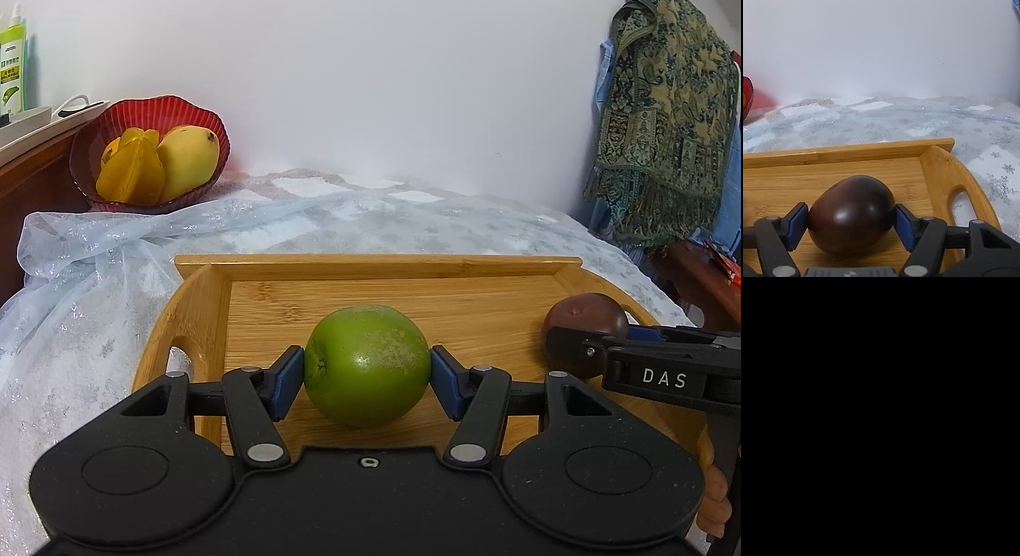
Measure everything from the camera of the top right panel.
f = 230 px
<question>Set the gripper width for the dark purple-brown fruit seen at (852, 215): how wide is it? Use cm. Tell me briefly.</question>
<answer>Around 5.8 cm, I'd say.</answer>
